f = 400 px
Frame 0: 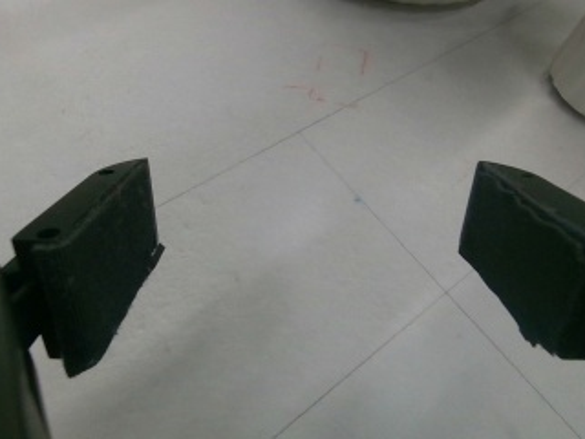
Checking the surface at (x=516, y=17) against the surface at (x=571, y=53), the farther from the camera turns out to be the surface at (x=516, y=17).
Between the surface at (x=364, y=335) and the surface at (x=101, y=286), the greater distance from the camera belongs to the surface at (x=364, y=335).
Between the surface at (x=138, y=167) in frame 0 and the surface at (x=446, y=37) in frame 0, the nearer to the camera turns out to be the surface at (x=138, y=167) in frame 0.
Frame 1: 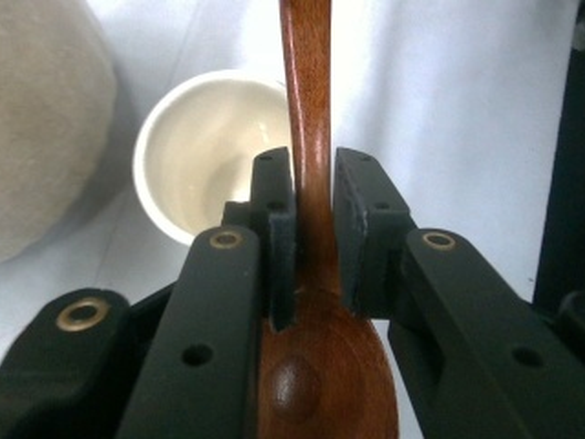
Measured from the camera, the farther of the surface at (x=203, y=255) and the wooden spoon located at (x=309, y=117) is the wooden spoon located at (x=309, y=117).
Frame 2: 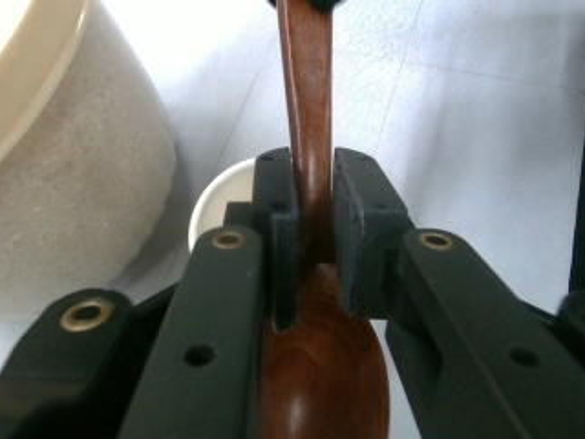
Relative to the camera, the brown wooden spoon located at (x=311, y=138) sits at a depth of 0.099 meters.
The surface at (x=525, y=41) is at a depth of 0.254 meters.
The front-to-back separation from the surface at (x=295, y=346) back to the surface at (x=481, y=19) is 0.164 meters.
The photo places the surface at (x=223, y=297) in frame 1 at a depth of 0.064 meters.
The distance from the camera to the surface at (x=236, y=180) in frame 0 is 0.170 meters.
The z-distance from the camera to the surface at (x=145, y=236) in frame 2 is 0.216 meters.
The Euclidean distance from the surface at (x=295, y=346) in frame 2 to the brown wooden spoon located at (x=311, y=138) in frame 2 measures 0.053 meters.
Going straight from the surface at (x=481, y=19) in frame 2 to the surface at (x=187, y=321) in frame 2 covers 0.290 meters.
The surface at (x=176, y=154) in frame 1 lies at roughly 0.144 meters from the camera.
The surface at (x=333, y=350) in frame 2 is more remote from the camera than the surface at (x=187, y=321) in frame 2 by 0.041 meters.
